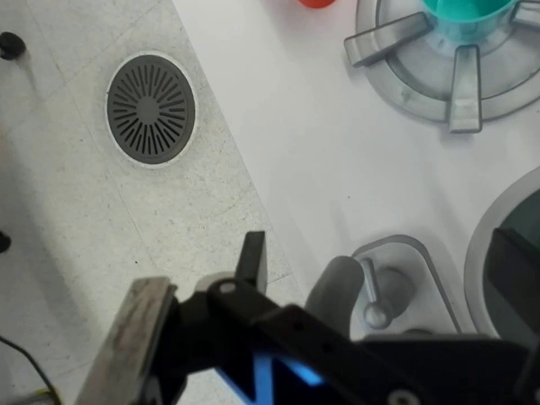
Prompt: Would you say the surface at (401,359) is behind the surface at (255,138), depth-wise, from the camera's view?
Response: No

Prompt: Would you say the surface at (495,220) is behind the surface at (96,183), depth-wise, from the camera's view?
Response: No

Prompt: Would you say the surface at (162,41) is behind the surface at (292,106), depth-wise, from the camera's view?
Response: Yes

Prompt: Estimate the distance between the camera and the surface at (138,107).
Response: The surface at (138,107) has a depth from the camera of 115.1 cm.

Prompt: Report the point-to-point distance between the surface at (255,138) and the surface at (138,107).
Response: The actual distance between the surface at (255,138) and the surface at (138,107) is close to 90.4 cm.

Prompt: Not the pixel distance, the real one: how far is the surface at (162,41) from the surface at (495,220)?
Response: The distance from the surface at (162,41) to the surface at (495,220) is 100.5 cm.

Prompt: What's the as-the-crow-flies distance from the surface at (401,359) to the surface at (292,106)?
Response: distance from the surface at (401,359) to the surface at (292,106) is roughly 26.1 cm

